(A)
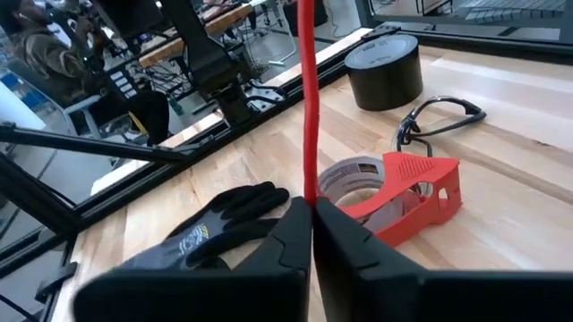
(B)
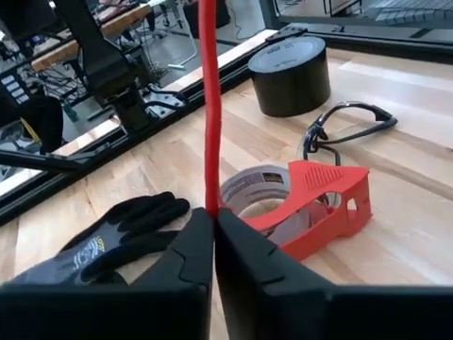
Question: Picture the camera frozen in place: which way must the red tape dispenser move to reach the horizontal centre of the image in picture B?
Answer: left

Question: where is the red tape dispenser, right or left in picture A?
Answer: right

